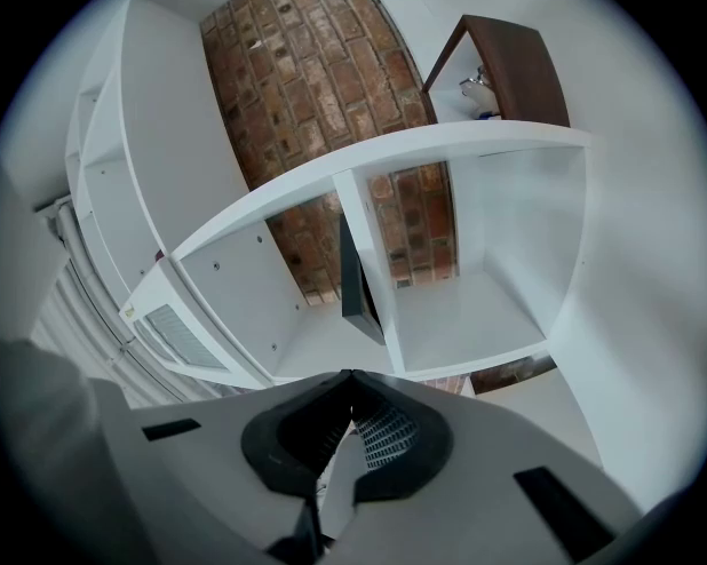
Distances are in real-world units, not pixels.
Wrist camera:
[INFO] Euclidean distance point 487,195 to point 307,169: 337 mm.
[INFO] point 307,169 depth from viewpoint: 110 mm.
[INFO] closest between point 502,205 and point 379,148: Point 379,148.
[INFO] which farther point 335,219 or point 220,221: Point 335,219.
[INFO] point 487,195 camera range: 260 mm.
